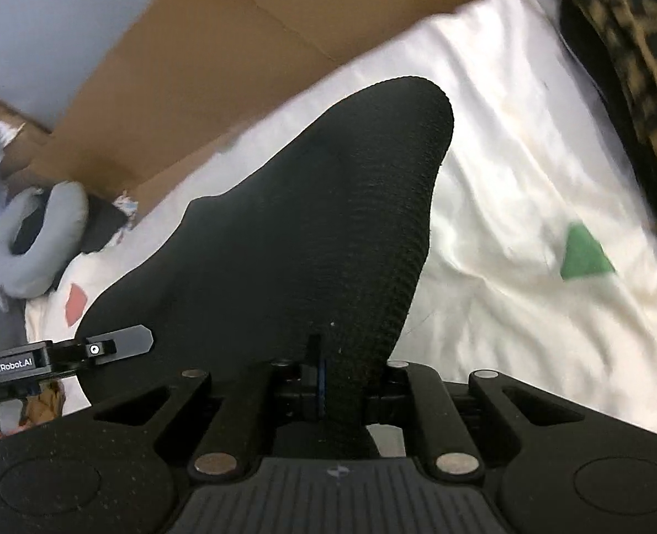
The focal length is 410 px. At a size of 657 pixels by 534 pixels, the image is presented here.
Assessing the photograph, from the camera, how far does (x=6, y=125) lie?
617mm

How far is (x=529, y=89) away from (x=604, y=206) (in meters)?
0.11

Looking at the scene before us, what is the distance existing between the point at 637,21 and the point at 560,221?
13.5cm

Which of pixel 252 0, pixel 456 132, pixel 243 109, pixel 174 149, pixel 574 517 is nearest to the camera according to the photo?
pixel 574 517

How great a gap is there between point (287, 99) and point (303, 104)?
71 millimetres

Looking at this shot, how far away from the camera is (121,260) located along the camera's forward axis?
63.9 centimetres

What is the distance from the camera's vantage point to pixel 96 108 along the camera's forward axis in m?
0.57

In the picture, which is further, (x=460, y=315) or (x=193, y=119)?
(x=193, y=119)

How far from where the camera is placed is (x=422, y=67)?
342 millimetres

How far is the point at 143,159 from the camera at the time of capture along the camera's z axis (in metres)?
0.70

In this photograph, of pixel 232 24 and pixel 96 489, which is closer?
pixel 96 489

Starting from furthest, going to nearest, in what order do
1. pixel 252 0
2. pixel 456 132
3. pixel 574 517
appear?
pixel 252 0 → pixel 456 132 → pixel 574 517

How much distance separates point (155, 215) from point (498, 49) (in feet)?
1.78

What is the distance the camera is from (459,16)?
0.33m

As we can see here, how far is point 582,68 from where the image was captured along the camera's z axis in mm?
237

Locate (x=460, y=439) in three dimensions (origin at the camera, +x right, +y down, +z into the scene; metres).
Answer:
(0.022, 0.030, 0.064)

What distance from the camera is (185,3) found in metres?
0.38

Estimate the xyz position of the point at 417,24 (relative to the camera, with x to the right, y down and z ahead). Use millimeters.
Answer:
(95, -260, 379)

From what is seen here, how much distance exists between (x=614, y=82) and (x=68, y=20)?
689 millimetres

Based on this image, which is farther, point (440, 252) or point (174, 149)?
point (174, 149)

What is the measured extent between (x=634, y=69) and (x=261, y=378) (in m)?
0.23

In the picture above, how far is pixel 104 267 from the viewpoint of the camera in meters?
0.66

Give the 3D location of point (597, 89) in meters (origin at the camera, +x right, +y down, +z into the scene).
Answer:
(0.189, -0.123, 0.223)
